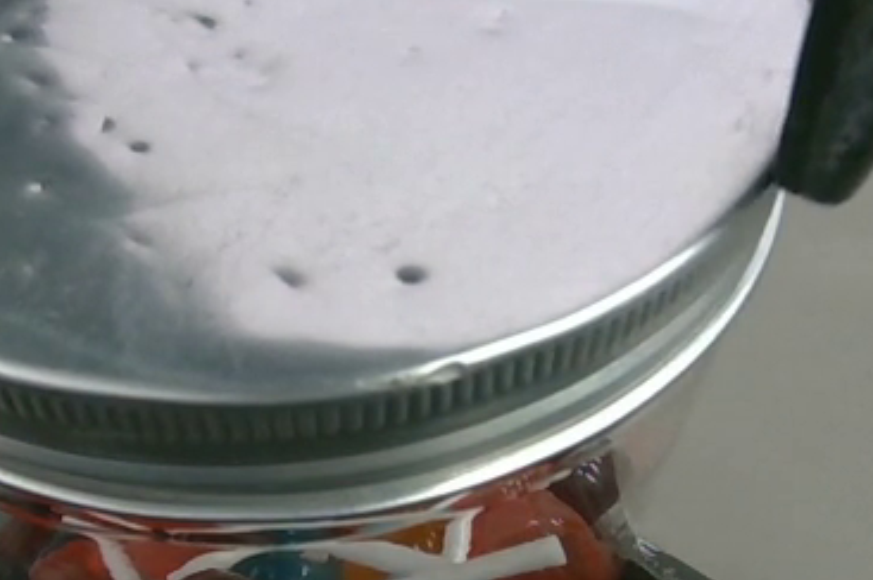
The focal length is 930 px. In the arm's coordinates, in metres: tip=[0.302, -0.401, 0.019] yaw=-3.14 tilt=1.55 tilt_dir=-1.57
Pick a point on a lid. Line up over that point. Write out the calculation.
Lid: at (231, 177)
Where the gripper would land: (315, 548)
Error right in the picture ≈ 0.002 m
Error up in the picture ≈ -0.028 m, after correcting for the viewing angle (in raw pixels, the point is above the landing spot)
Picture right, in the arm's axes = (cos(yaw), sin(yaw)) = (cos(-3.14), sin(-3.14)) = (-1.000, -0.002)
Picture up, in the arm's axes = (-sin(yaw), cos(yaw)) = (0.002, -1.000)
Move = error right * picture right + error up * picture up = 0.002 * (-1.000, -0.002) + (-0.028) * (0.002, -1.000) = (-0.002, 0.028) m
New position = tip + move = (0.302, -0.401) + (-0.002, 0.028) = (0.300, -0.373) m
Length of the move = sqrt((-0.002)^2 + 0.028^2) = 0.028 m
Lined up to begin with (within 0.02 m)? 0.028 >= 0.02, so no
